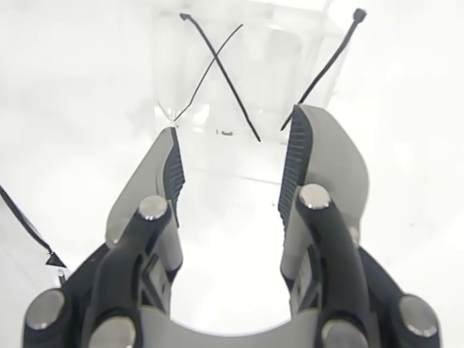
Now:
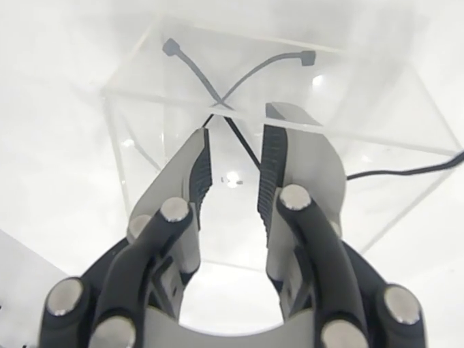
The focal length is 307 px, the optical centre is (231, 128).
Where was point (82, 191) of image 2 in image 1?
[104, 155]
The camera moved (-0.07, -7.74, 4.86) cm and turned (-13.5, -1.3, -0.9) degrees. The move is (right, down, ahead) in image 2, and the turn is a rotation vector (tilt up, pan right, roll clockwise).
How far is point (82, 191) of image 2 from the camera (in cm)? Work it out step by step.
In image 1: (104, 155)
Lens distortion: small
With the camera's turn undone = (104, 155) rotated by (13.5, 1.3, 0.9) degrees = (111, 80)
Parallax in y = 80 − 191 = -111 px
Pixels from centre = 80 − 128 = -48 px
Depth = (focal length × move down − pixels from centre × move ahead) / parallax = (307 × (-7.74) − (-48) × 4.86) / (-111) = (-2376.18 − (-233.28)) / (-111) = -2142.9 / (-111) = 19.3 cm
